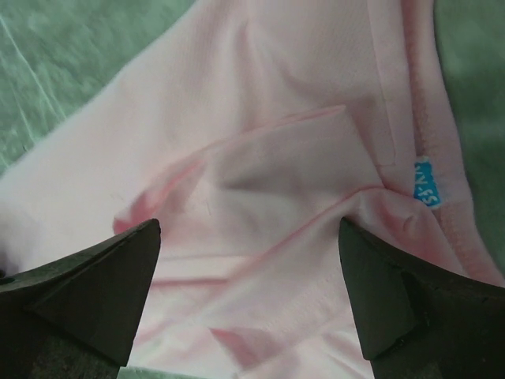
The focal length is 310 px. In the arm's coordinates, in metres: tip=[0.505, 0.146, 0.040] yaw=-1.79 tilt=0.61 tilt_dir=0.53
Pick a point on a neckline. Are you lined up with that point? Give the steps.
Neckline: at (276, 197)
Going straight down, the gripper lands at: (256, 217)
Error right in the picture ≈ 0.010 m
Error up in the picture ≈ 0.012 m
Picture right, in the arm's axes = (cos(yaw), sin(yaw)) = (cos(-1.79), sin(-1.79)) = (-0.217, -0.976)
Picture up, in the arm's axes = (-sin(yaw), cos(yaw)) = (0.976, -0.217)
Move = error right * picture right + error up * picture up = 0.010 * (-0.217, -0.976) + 0.012 * (0.976, -0.217) = (0.010, -0.012) m
New position = tip + move = (0.505, 0.146) + (0.010, -0.012) = (0.515, 0.134) m
Length of the move = sqrt(0.010^2 + (-0.012)^2) = 0.016 m
Lined up (within 0.02 m)? 0.016 < 0.02, so yes
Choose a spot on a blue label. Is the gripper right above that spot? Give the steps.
Blue label: at (426, 184)
Going straight down, the gripper lands at: (256, 217)
Error right in the picture ≈ 0.072 m
Error up in the picture ≈ 0.027 m
Picture right, in the arm's axes = (cos(yaw), sin(yaw)) = (cos(-1.79), sin(-1.79)) = (-0.217, -0.976)
Picture up, in the arm's axes = (-sin(yaw), cos(yaw)) = (0.976, -0.217)
Move = error right * picture right + error up * picture up = 0.072 * (-0.217, -0.976) + 0.027 * (0.976, -0.217) = (0.011, -0.076) m
New position = tip + move = (0.505, 0.146) + (0.011, -0.076) = (0.516, 0.070) m
Length of the move = sqrt(0.011^2 + (-0.076)^2) = 0.077 m
Lined up (within 0.02 m)? 0.077 >= 0.02, so no
